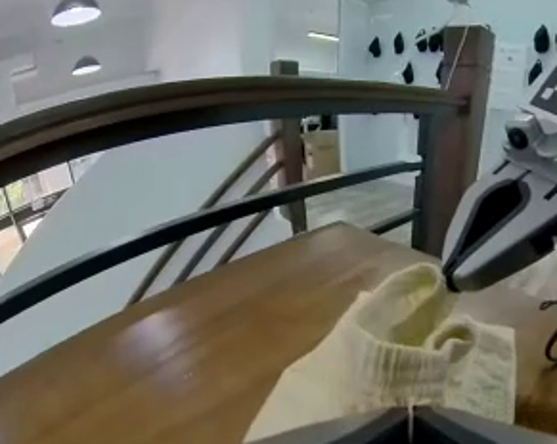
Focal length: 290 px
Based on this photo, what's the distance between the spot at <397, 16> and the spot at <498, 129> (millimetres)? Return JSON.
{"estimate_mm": 1833}
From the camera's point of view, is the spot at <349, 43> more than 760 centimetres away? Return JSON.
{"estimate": false}
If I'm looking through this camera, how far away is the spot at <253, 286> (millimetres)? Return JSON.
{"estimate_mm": 436}
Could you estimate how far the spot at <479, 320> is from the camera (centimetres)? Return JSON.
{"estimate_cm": 26.2}
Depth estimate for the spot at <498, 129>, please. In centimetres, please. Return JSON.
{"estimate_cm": 221.4}
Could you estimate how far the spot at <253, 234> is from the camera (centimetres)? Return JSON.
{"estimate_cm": 230.3}
